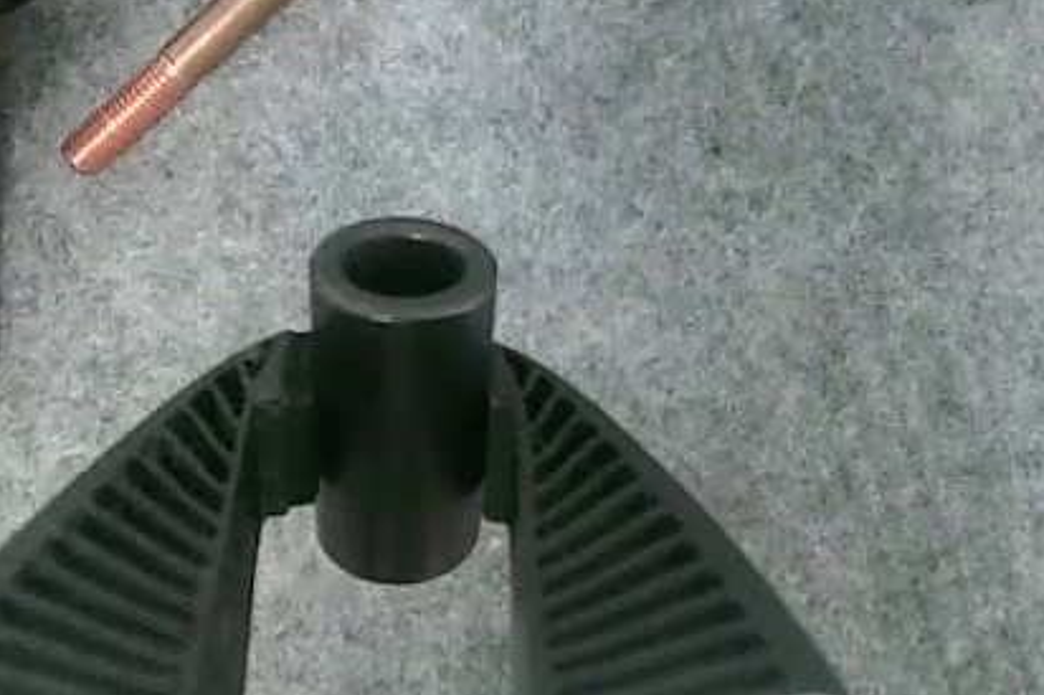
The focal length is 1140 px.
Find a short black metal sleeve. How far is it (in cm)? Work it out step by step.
Pixel: (376, 396)
Edge pixels: (394, 582), (405, 219)
Apparent span = √((405 - 394)² + (582 - 219)²) = 363 px
Physical span ≈ 4.1 cm
Distance from the camera = focal length × physical span / apparent span = 1140 × 4.1 / 363 = 12.9 cm
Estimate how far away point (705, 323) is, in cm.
22.2
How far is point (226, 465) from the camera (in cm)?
11.0
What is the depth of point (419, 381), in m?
0.117
